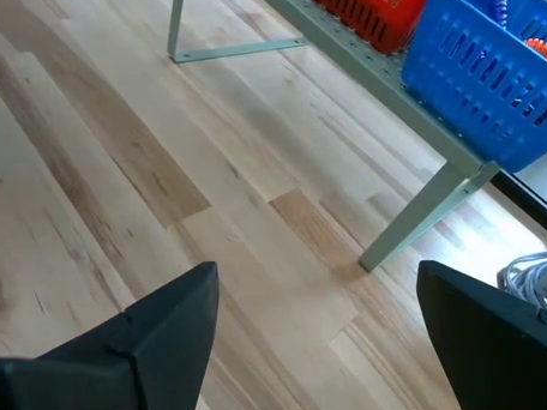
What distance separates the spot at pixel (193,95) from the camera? Around 39.7 cm.
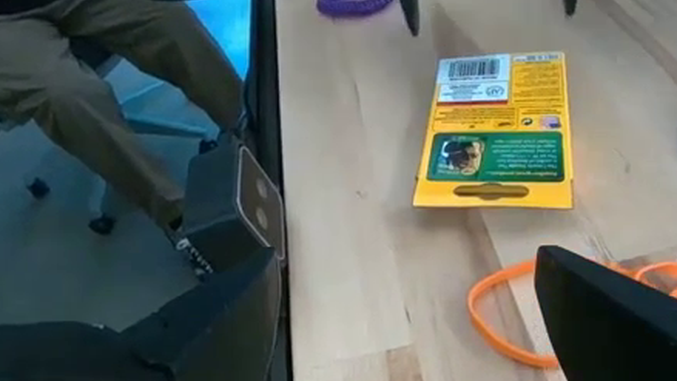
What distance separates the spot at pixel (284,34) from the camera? Around 38.6 cm.
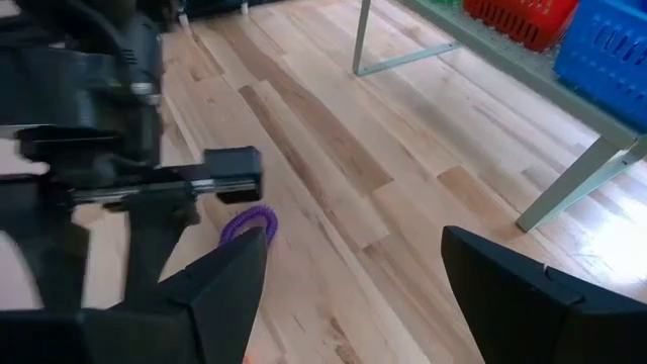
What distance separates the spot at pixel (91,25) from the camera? Around 16.5 cm.
